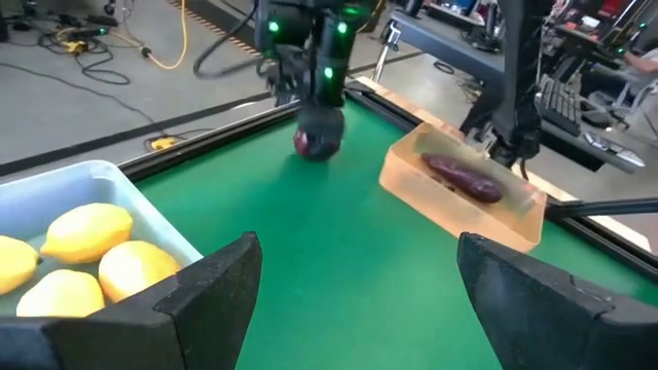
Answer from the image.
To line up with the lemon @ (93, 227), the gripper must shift left.
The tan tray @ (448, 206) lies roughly 16.9 in from the fingertips.
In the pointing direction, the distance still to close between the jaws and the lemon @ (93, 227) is 6.7 in.
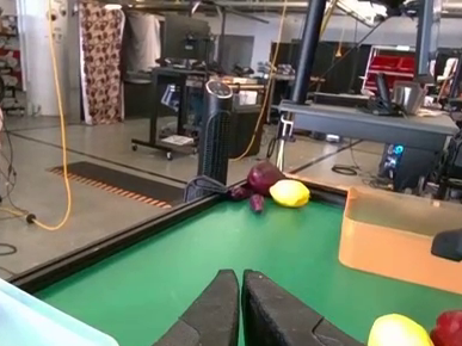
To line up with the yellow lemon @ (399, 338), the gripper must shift right.
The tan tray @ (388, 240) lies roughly 17.6 in from the fingertips.
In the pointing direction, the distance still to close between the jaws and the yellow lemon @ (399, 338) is 6.4 in.
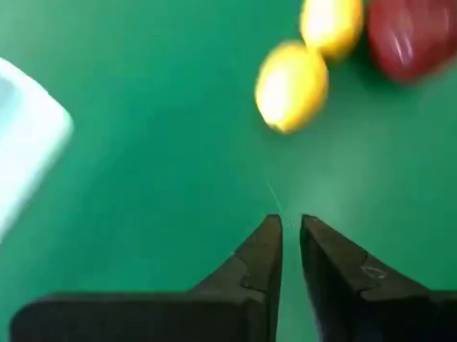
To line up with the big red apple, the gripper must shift right.
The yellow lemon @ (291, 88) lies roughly 5.8 in from the fingertips.
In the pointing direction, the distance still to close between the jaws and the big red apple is 6.3 in.
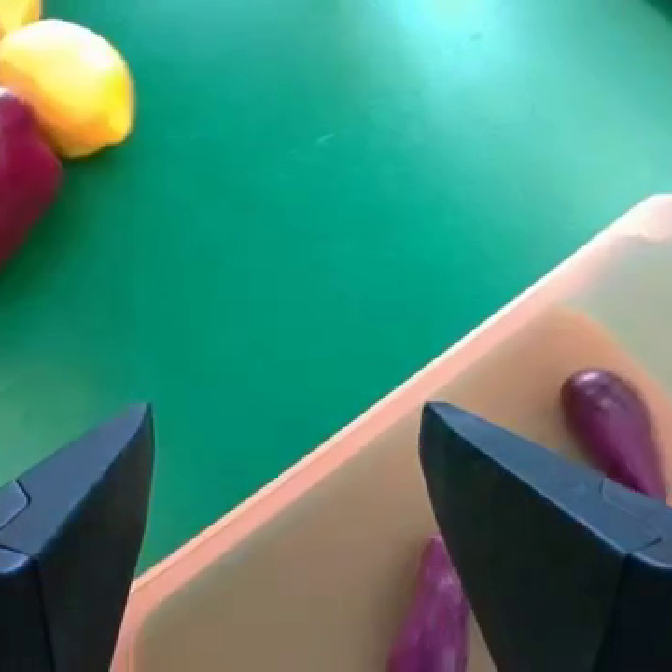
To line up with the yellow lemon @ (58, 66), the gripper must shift left.
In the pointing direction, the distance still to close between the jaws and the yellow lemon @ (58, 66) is 6.8 in.
